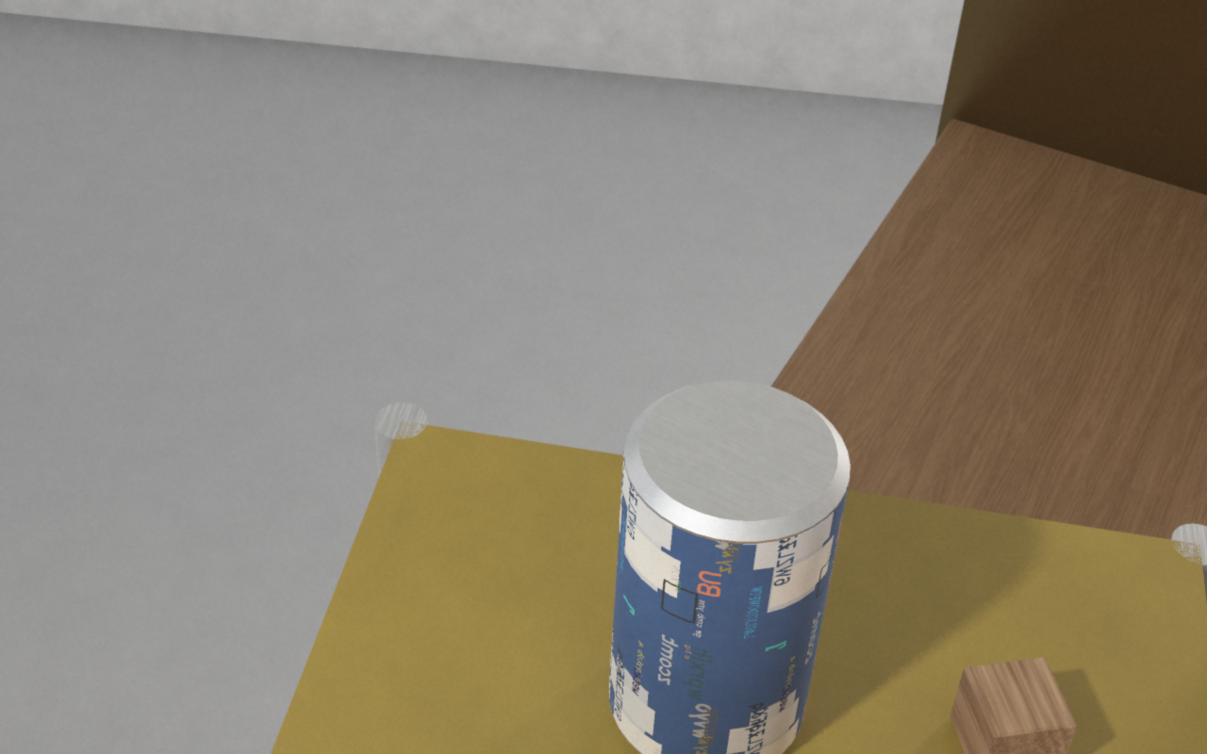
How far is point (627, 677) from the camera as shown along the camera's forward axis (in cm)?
53.9

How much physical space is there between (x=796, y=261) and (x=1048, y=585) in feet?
7.465

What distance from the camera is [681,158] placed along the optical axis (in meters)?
3.083

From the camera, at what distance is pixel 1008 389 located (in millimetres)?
1267

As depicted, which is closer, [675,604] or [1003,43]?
[675,604]

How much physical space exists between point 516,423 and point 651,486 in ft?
6.826

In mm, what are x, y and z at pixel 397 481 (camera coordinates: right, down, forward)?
(-79, 40, 647)

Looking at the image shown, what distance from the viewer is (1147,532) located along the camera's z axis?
1.165m

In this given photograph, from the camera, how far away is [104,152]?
3033 millimetres

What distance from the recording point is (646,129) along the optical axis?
10.329 ft

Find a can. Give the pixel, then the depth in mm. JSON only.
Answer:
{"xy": [722, 567], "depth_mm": 480}

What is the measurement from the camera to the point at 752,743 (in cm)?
53.9

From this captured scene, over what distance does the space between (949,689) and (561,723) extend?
134 mm

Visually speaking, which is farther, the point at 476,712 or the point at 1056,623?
the point at 1056,623

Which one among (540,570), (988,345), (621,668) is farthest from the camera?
(988,345)

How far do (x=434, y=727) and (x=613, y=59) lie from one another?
280.3 centimetres

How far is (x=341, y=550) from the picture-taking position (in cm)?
235.7

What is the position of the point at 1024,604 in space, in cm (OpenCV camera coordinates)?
(15.2, 8.2, 61.3)
